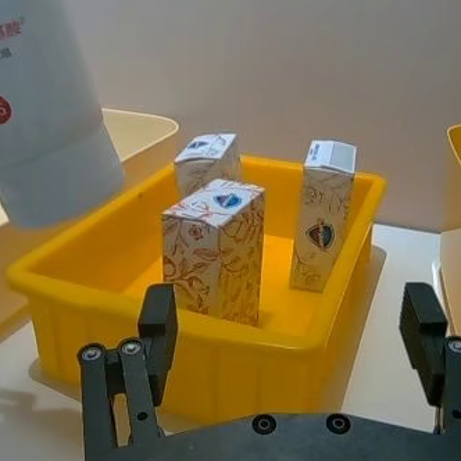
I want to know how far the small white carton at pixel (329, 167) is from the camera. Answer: 37.1 cm
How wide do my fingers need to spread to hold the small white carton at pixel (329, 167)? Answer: 3.3 cm
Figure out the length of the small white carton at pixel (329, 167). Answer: 11.2 cm
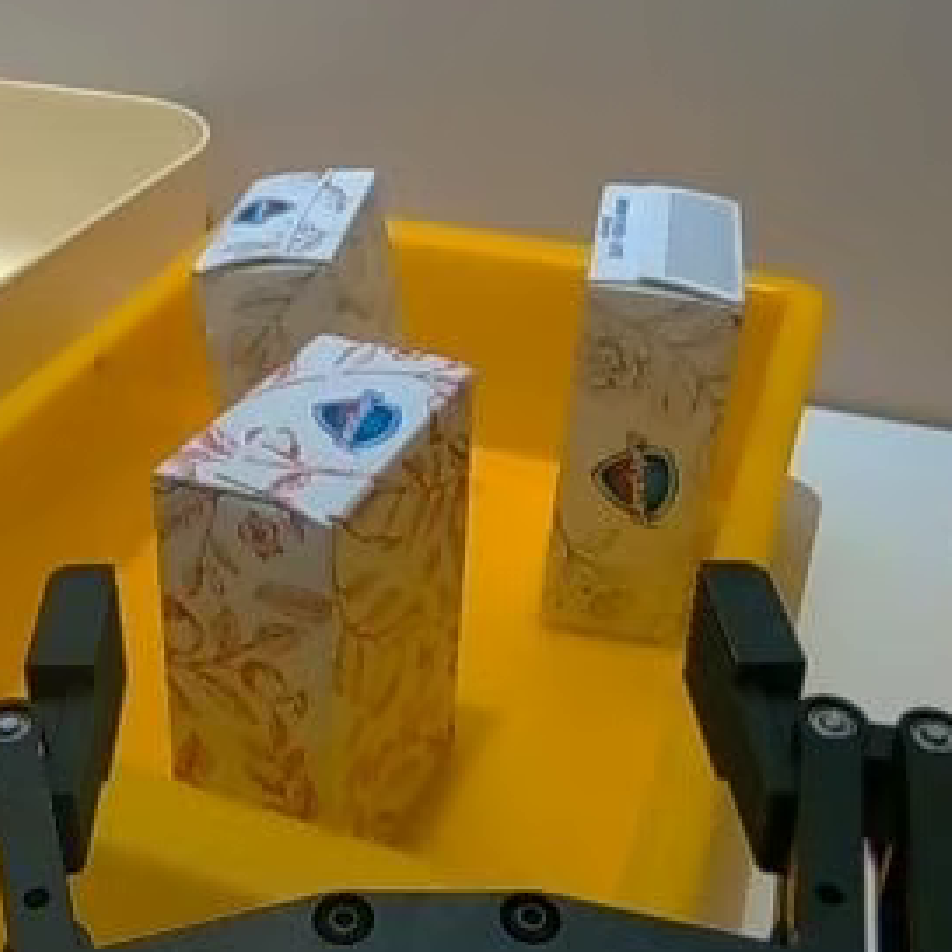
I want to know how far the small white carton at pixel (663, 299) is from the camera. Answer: 30.2 cm
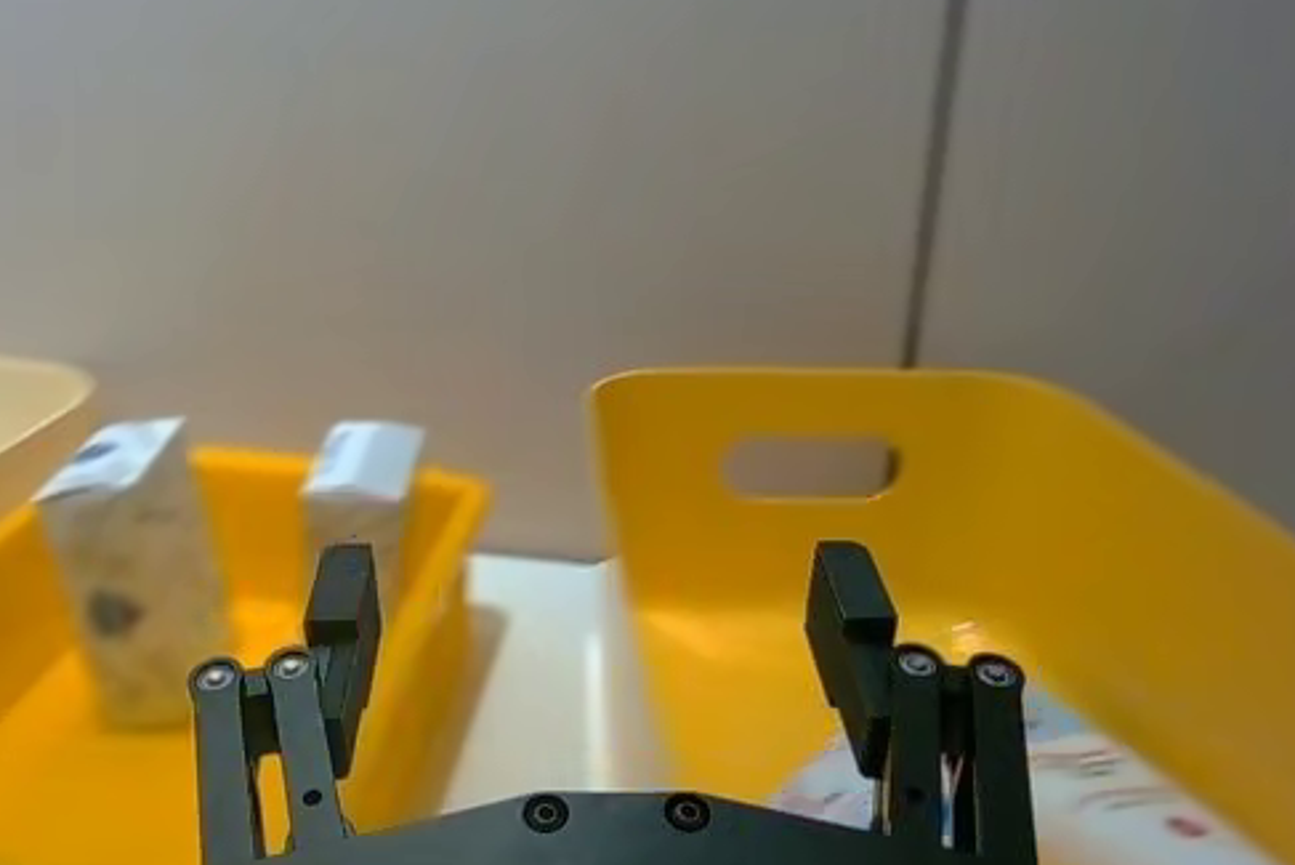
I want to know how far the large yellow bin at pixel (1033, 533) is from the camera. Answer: 43.8 cm
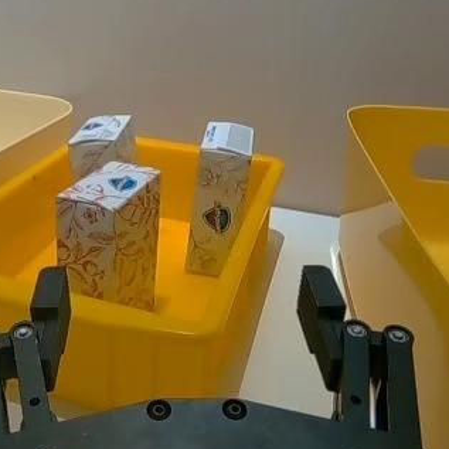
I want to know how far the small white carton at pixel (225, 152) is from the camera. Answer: 37.1 cm
